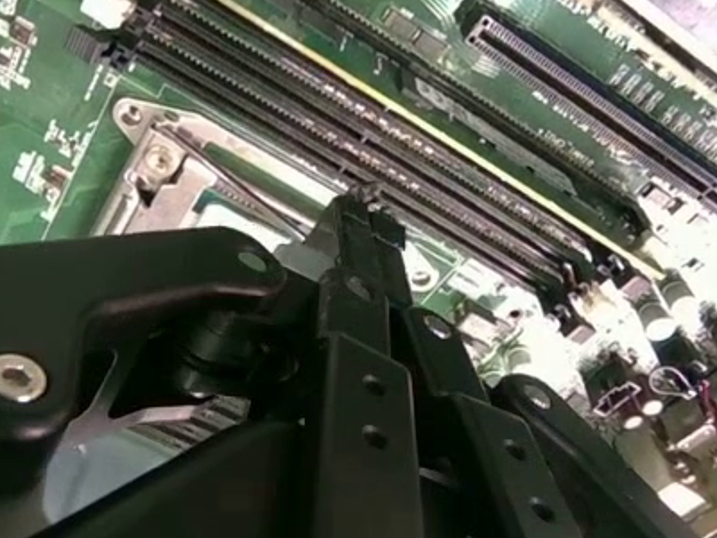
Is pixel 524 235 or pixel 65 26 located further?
pixel 524 235

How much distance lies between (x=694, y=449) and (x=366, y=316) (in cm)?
16.3

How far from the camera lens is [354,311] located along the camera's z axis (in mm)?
118

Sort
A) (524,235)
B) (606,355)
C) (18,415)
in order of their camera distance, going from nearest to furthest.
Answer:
(18,415) → (524,235) → (606,355)

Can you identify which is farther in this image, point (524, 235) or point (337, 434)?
point (524, 235)

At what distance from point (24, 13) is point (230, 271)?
0.108m

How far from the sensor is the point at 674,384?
217 mm

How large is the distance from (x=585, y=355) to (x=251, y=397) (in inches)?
5.84

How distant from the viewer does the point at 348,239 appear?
147 mm

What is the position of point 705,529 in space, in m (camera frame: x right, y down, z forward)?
(0.108, 0.082, 0.229)

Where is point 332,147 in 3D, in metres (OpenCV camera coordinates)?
(-0.007, -0.032, 0.186)

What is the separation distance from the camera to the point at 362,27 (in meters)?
0.167

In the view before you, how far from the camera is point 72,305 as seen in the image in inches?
3.27

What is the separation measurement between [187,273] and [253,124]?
3.44 inches

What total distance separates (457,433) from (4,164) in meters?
0.154

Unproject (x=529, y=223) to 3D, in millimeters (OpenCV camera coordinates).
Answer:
(47, -13, 201)

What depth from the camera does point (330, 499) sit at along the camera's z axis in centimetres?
7.3

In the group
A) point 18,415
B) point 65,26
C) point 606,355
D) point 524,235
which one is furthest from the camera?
point 606,355

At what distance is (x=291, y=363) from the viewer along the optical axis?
113 mm

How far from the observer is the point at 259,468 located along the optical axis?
8.1 centimetres

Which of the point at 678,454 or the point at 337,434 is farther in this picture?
the point at 678,454

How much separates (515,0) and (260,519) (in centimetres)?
13.7

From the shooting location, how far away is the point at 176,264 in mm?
101
